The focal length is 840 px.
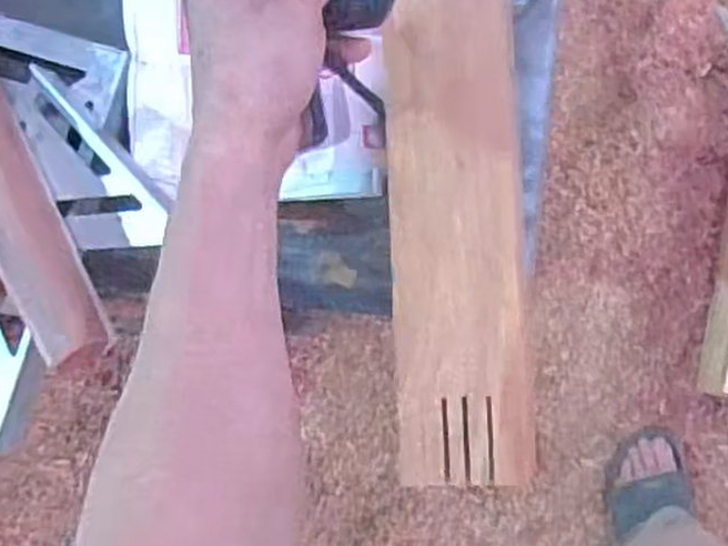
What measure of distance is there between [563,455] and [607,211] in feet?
1.202

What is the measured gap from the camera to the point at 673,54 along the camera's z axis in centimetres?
121.2

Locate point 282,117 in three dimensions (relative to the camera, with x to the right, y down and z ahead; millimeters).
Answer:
(-37, -74, 405)

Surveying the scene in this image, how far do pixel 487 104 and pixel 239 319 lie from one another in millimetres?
213

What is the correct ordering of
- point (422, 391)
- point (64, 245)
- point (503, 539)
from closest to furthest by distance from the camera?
point (422, 391) → point (64, 245) → point (503, 539)

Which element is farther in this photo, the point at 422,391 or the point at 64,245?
the point at 64,245

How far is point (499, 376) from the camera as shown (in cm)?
49.3

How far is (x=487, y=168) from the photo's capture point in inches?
19.63

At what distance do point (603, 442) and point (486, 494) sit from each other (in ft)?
0.629

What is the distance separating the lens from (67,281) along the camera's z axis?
580 mm

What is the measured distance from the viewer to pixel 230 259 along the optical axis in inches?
15.35

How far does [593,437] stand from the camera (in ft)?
3.985

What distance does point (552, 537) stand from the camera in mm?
1233

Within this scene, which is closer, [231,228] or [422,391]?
[231,228]

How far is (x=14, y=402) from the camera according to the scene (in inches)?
25.21

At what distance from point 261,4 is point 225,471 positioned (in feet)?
0.684

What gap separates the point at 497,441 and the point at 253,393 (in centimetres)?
17.4

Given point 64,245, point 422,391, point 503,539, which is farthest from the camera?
point 503,539

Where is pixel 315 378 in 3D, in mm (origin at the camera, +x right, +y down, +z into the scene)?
(-68, 162, 1319)

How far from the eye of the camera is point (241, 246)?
39.5cm

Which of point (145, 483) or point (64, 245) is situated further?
point (64, 245)

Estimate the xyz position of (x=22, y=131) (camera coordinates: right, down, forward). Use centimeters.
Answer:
(-23.5, -10.0, 62.1)

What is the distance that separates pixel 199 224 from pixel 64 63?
1.101 feet
